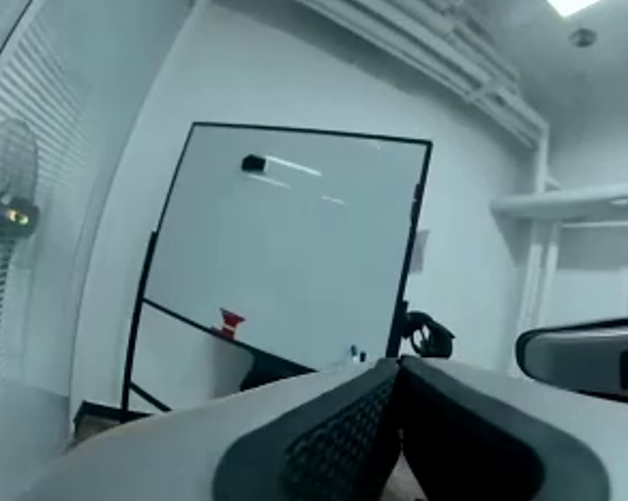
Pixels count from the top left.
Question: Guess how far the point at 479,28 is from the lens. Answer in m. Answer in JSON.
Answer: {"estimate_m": 1.838}

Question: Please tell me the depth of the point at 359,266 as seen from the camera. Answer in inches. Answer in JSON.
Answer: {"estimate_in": 40.2}

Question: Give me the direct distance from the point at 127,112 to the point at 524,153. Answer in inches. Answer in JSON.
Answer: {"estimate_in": 125.4}

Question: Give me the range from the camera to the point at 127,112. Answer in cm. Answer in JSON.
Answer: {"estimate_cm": 144.8}

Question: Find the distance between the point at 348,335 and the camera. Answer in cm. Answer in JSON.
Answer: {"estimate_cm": 100.7}

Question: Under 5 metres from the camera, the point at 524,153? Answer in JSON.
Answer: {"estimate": true}

